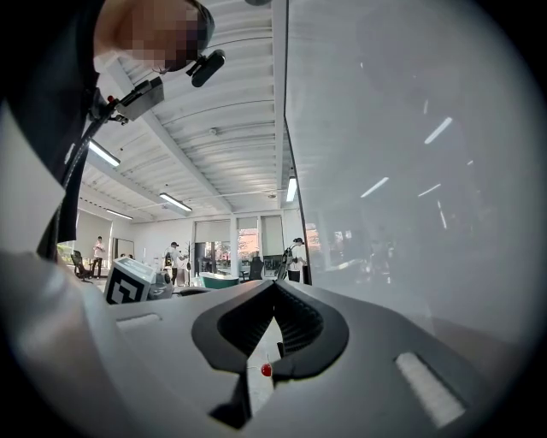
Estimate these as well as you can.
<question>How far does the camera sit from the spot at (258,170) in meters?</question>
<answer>It's roughly 2.51 meters from the lens.</answer>
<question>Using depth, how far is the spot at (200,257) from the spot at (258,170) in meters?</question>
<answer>It comes to 3.07 meters.</answer>
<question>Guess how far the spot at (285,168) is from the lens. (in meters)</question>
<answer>The spot at (285,168) sits about 2.48 meters away.</answer>
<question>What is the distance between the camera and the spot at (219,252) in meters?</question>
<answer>3.55 meters, roughly.</answer>
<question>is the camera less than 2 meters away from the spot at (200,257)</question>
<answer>no</answer>
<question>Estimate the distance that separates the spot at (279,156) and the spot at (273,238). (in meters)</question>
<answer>~2.24 meters</answer>
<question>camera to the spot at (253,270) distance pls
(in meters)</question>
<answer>It's roughly 3.36 meters from the lens.</answer>
